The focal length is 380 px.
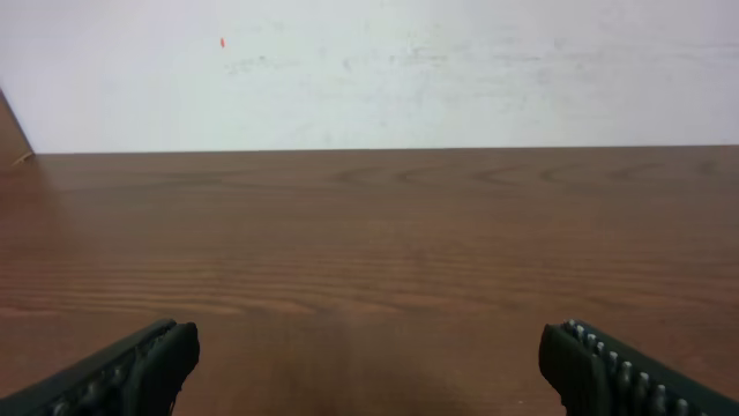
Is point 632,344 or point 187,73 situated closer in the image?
point 632,344

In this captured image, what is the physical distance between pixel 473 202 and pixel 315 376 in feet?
0.956

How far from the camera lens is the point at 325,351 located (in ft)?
0.947

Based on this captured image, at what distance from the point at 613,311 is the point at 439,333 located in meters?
0.154

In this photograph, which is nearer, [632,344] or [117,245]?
[632,344]

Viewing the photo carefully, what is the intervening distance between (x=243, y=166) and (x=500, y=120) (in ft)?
1.332

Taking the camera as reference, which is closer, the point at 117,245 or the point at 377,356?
the point at 377,356

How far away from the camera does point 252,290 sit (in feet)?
1.130

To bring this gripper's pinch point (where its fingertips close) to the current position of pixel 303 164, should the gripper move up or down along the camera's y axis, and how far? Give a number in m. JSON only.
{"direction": "up", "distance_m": 0.101}

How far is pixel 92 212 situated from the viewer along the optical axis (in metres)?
0.462

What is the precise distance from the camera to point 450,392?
0.259m

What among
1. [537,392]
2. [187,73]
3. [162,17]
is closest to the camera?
[537,392]

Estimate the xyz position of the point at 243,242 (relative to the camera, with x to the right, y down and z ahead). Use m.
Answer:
(-0.141, 0.036, 0.408)

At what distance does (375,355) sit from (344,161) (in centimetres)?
34.8

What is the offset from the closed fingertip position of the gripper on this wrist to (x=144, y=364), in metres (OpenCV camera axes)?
(-0.045, -0.002, -0.020)

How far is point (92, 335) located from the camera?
30.3cm

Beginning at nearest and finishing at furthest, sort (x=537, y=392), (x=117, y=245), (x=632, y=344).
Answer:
1. (x=537, y=392)
2. (x=632, y=344)
3. (x=117, y=245)

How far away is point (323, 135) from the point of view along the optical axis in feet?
1.970

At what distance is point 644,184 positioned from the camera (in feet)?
1.659

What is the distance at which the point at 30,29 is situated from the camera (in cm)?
51.6

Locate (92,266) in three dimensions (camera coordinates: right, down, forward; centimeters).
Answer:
(-28.2, 5.8, 37.5)

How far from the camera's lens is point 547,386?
0.261m

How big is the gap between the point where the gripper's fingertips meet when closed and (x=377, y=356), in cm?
20.4

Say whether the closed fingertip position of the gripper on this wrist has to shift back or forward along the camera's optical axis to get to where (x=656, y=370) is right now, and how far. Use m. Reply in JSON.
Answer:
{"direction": "back", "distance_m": 0.025}

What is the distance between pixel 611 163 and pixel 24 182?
0.862 meters

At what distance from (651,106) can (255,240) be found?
0.625 meters

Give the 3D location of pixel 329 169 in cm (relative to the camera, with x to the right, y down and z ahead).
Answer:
(-6.3, -5.8, 55.4)
